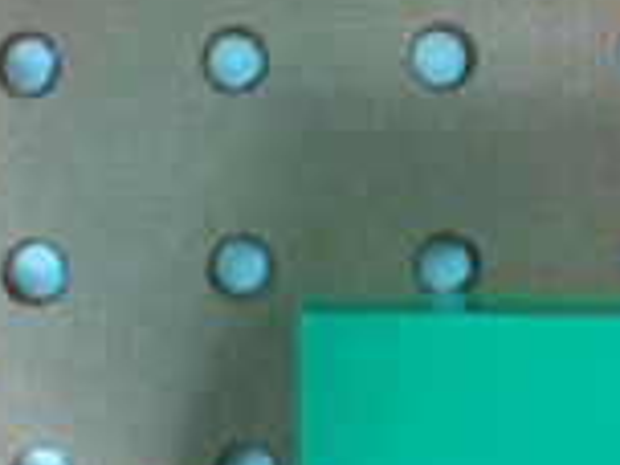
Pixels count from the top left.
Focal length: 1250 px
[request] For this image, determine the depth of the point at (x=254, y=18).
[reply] 15.1 centimeters from the camera.
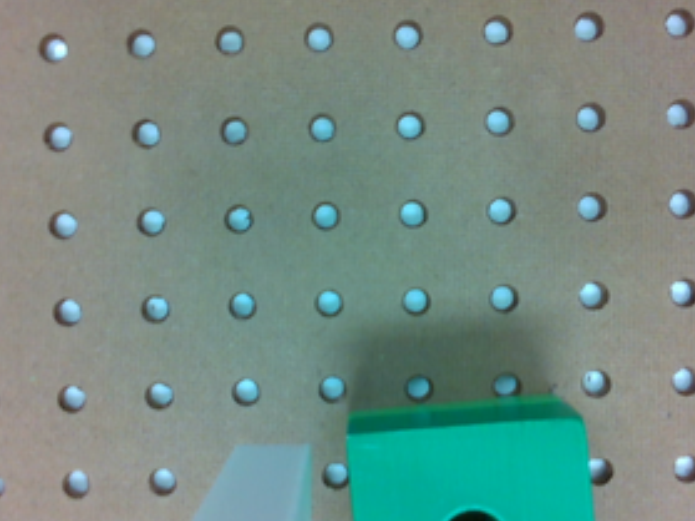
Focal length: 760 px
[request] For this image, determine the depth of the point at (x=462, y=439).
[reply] 19.0 centimeters from the camera.
